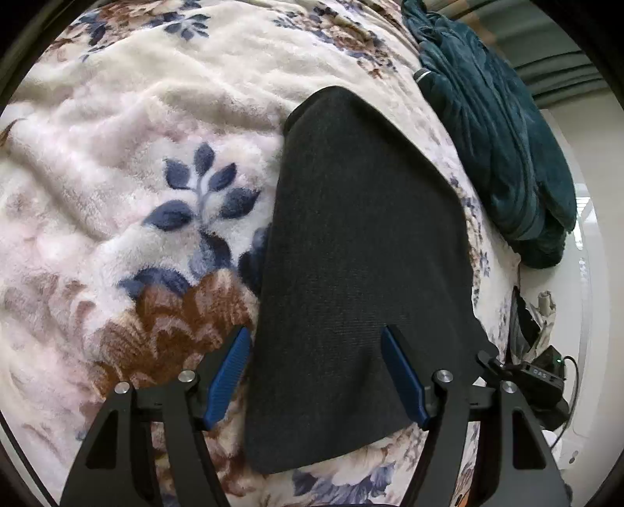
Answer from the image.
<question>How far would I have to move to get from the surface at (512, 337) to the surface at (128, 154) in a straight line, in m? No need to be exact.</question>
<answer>0.84</answer>
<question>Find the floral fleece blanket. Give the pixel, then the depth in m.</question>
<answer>(137, 137), 0.10 m</answer>
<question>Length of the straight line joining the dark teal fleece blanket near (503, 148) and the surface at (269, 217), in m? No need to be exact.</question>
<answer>0.49</answer>
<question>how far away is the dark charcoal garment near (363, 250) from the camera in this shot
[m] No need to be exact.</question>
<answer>0.16</answer>
